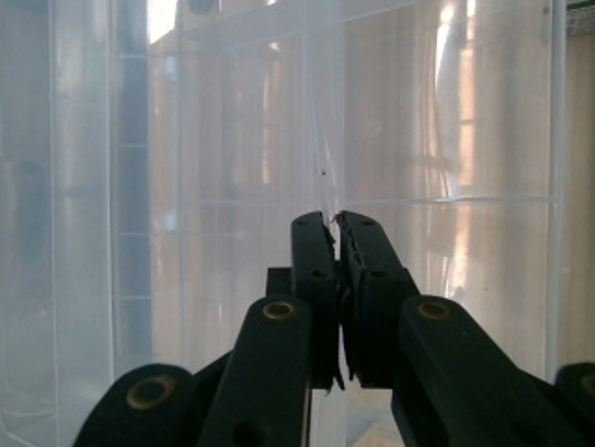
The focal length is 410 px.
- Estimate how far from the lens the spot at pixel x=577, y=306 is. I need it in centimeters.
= 25.2
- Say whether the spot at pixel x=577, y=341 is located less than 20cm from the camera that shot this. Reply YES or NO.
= NO
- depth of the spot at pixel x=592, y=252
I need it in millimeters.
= 246
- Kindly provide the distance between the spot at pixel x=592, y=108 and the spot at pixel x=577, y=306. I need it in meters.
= 0.120
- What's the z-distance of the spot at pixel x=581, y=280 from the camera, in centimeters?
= 25.1
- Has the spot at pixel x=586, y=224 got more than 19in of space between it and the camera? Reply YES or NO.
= NO
